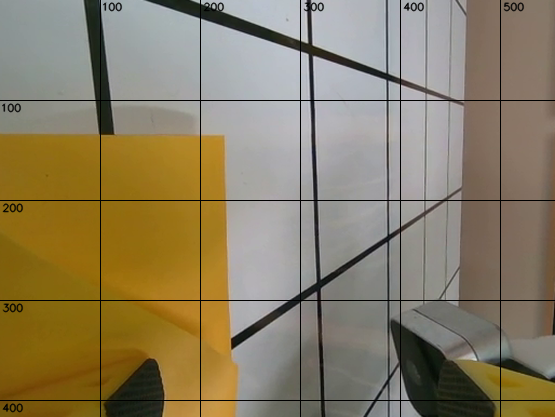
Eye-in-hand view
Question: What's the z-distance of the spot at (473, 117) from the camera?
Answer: around 55.2 centimetres

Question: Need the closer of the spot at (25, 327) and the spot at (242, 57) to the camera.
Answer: the spot at (25, 327)

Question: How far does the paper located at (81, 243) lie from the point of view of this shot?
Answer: around 8.4 centimetres

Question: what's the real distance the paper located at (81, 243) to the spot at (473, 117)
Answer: around 56.8 centimetres

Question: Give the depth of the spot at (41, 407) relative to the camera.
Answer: around 7.1 centimetres

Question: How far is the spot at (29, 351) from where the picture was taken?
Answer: around 7.4 centimetres

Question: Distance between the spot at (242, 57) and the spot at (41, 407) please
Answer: around 10.8 centimetres

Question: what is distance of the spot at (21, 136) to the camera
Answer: around 7.6 centimetres

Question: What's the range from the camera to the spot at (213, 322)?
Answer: around 11.9 centimetres

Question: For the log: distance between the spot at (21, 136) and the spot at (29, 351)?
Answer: around 3.7 centimetres

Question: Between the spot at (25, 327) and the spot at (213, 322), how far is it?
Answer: around 5.3 centimetres

